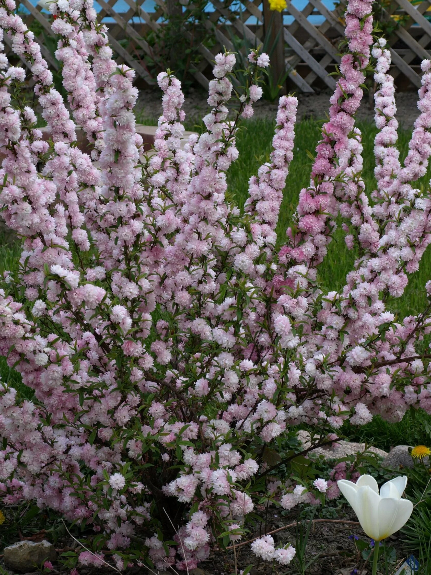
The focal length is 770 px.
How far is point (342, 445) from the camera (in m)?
2.604
